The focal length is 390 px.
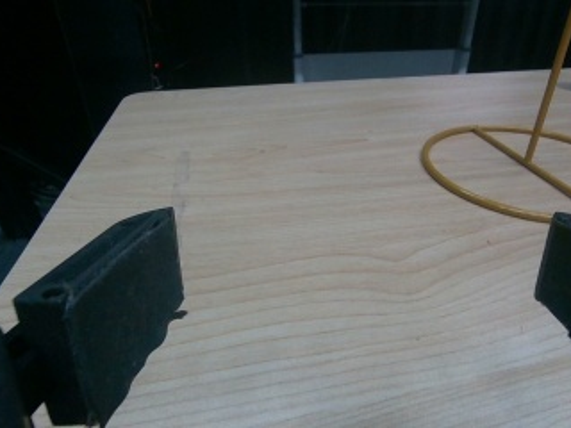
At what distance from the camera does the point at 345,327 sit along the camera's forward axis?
0.171 meters

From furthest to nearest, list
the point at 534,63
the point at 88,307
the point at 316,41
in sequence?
the point at 534,63, the point at 316,41, the point at 88,307

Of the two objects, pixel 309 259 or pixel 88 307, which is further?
pixel 309 259

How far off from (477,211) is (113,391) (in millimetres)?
232

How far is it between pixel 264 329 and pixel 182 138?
24.6 cm

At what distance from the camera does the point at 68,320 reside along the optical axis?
6.1 centimetres

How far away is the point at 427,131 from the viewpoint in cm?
35.9

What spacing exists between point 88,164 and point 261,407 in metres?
0.263

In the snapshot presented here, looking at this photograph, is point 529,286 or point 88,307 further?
point 529,286

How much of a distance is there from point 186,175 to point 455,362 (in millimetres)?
228

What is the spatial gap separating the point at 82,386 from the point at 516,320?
171mm

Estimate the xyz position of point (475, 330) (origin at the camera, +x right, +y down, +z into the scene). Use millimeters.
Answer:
(84, 52, 163)

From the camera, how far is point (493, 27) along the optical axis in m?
2.037

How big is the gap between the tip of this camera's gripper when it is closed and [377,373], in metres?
0.069

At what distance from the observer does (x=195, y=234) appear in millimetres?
238

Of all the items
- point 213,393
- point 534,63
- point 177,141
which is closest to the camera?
point 213,393

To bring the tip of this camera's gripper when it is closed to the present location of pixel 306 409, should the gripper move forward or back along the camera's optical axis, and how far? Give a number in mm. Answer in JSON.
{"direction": "forward", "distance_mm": 28}

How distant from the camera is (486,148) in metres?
0.317

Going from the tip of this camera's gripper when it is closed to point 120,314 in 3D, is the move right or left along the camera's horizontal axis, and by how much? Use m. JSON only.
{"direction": "left", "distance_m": 0.050}

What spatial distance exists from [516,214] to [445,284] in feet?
0.284

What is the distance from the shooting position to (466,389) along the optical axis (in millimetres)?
141

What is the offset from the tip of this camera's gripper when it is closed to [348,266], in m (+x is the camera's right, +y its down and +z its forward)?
(0.013, 0.020, 0.092)

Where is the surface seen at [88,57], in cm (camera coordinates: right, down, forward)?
(-65.2, -52.0, 135.3)

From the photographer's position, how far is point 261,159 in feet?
1.056

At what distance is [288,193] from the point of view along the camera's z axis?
273mm

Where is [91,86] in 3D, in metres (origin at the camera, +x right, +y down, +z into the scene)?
(-0.660, -0.438, 1.394)

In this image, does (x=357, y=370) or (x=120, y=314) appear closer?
(x=120, y=314)
